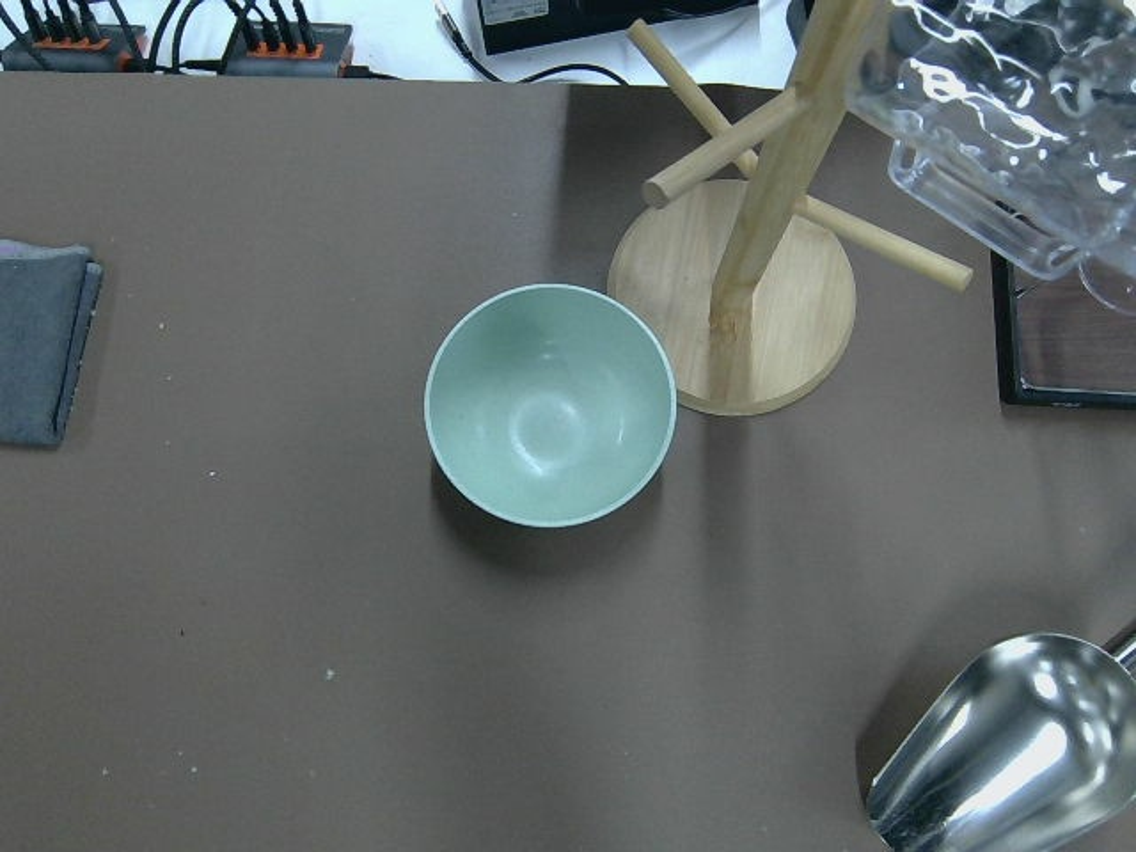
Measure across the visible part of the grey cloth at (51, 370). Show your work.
Physical size ≈ 12.5 cm
Endpoints: (51, 249), (51, 444)
Size in pixels = 444 - 249 = 195 px
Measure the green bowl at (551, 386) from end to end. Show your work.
Physical size ≈ 13.3 cm
Endpoints: (425, 405), (675, 405)
Size in pixels = 675 - 425 = 250 px
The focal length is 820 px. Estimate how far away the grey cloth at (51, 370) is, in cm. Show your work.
Distance = focal length * physical size / size in pixels = 820 * 12.5 / 195 = 52.6 cm
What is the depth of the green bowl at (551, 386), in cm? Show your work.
Distance = focal length * physical size / size in pixels = 820 * 13.3 / 250 = 43.6 cm
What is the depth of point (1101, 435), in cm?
48.0
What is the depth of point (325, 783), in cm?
44.5
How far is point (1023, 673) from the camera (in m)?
0.430
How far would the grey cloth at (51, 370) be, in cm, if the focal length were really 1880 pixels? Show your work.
Distance = focal length * physical size / size in pixels = 1880 * 12.5 / 195 = 120.5 cm
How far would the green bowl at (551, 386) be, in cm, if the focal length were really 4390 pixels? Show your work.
Distance = focal length * physical size / size in pixels = 4390 * 13.3 / 250 = 233.5 cm
